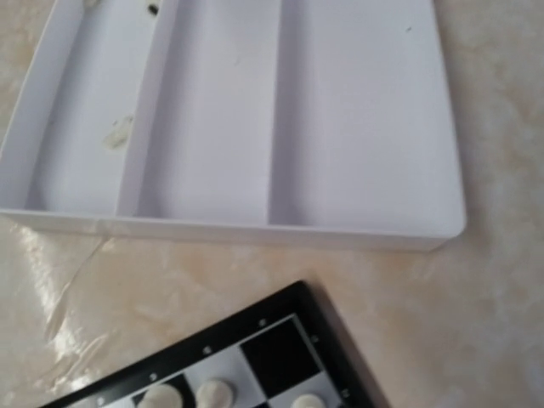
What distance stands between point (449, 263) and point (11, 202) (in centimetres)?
26.7

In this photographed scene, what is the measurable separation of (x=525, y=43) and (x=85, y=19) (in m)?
0.35

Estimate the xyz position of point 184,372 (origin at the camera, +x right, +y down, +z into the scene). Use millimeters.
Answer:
(-43, 86, 210)

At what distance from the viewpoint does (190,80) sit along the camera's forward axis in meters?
0.29

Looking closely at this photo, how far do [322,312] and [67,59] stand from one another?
0.26m

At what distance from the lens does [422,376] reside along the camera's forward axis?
0.22 m

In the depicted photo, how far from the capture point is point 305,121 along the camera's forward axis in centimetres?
27.4

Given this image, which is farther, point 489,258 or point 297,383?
point 489,258

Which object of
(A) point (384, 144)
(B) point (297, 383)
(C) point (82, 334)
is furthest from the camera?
(A) point (384, 144)

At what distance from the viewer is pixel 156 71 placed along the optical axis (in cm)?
28.8

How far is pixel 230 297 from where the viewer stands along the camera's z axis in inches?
9.44

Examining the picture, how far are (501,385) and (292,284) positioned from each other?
0.438ft

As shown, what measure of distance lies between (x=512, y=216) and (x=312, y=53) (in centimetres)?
17.2

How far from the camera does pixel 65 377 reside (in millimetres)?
226

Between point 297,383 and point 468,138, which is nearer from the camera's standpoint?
point 297,383

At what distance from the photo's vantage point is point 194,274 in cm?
24.5

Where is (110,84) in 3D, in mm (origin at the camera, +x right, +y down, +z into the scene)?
(-111, -84, 289)

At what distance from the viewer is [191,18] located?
30.8 centimetres

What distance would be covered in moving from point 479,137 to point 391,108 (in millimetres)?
63

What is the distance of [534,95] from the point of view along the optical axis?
0.920 ft

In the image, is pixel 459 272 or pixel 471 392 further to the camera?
pixel 459 272

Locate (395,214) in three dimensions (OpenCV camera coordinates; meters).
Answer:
(0.076, 0.006, 0.251)

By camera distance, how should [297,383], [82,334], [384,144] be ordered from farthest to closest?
[384,144]
[82,334]
[297,383]
